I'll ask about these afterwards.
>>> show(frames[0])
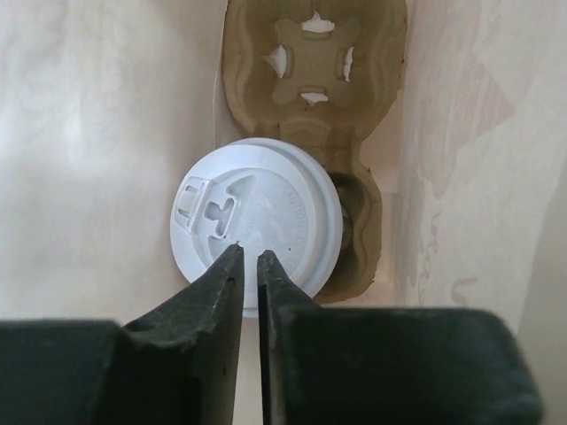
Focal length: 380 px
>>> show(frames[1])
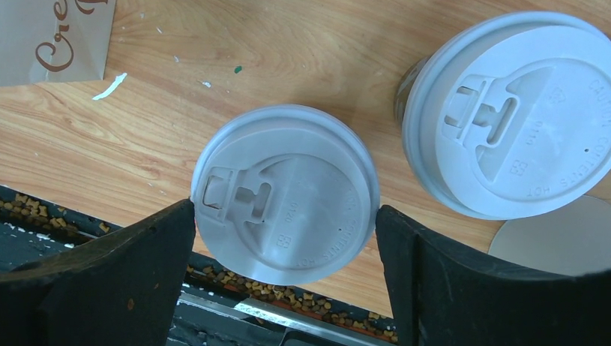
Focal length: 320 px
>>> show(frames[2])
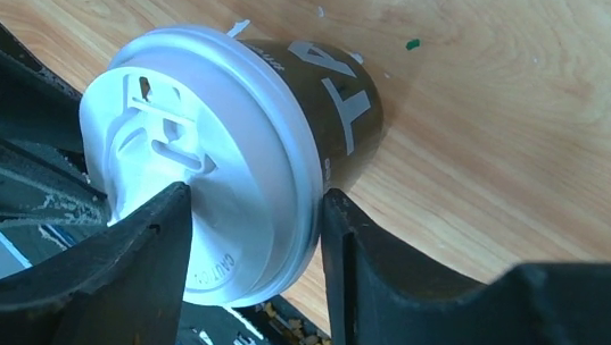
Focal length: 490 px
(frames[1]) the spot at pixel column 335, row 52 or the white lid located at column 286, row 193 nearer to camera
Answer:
the white lid located at column 286, row 193
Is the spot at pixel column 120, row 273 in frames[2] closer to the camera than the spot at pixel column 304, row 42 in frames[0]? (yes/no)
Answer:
yes
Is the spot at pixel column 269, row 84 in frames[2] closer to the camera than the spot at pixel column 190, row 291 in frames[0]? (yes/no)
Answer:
no
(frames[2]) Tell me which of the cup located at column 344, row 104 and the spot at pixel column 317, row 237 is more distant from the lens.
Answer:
the cup located at column 344, row 104
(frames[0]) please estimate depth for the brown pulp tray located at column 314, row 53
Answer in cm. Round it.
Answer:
around 22 centimetres
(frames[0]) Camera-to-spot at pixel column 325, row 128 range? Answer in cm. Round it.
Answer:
around 22 centimetres
